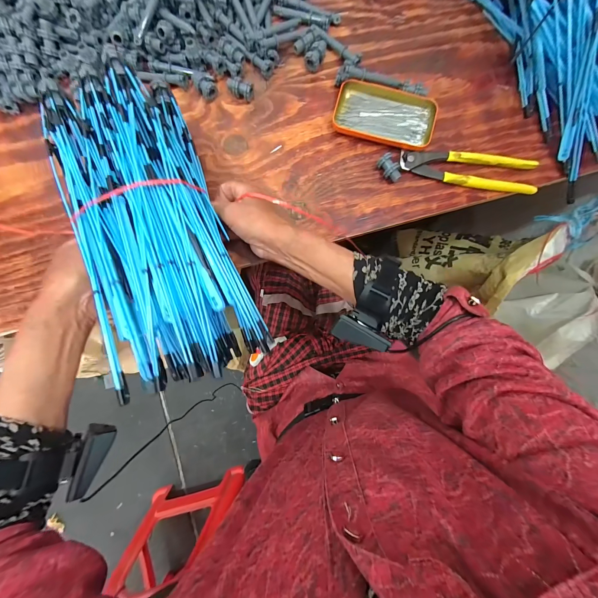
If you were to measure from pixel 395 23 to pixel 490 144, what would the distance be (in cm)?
24.6

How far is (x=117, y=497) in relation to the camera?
116.9cm

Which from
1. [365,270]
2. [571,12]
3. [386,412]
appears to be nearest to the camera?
[386,412]

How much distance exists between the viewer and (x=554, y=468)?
0.501ft

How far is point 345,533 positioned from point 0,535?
0.931ft

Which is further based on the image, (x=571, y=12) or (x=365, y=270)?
(x=571, y=12)

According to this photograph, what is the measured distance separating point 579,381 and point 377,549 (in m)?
1.145

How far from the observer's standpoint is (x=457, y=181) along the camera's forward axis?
389mm

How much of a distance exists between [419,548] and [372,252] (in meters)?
0.956

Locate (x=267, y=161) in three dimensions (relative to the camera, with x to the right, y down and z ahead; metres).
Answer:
(-0.048, -0.209, 0.398)

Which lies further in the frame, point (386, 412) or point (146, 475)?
point (146, 475)

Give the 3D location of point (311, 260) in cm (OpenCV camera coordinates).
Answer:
(1.4, -4.5, 30.8)

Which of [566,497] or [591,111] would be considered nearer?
[566,497]

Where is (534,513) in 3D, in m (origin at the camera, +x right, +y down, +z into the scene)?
(0.126, 0.114, 0.140)

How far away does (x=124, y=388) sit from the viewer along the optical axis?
26.9cm

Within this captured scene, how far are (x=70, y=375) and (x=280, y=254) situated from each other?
0.264 meters

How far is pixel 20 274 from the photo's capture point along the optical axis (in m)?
0.393

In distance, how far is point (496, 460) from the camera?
0.172m

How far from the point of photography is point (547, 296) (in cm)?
58.7

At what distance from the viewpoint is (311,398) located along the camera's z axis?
0.456 metres

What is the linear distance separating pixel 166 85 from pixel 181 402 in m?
1.187

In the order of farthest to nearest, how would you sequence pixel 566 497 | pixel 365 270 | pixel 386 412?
pixel 365 270 > pixel 386 412 > pixel 566 497

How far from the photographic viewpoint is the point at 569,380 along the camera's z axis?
893 millimetres
